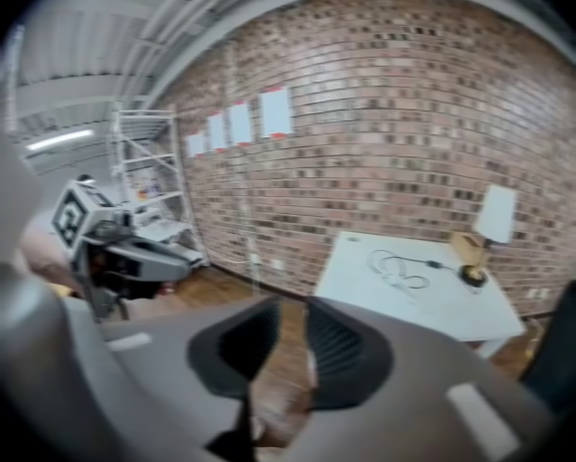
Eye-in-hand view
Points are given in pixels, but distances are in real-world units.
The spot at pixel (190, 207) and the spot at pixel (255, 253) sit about 0.993m from each other.
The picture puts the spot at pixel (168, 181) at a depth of 1.647m.
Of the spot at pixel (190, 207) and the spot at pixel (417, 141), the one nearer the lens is the spot at pixel (417, 141).
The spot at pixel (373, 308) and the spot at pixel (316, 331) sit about 0.416m from each other.
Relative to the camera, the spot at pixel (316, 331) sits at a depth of 0.096m.
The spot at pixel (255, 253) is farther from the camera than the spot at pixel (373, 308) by 0.944m.
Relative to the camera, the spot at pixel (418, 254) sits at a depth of 0.578m.
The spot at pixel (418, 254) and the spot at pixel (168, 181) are 2.570m apart.
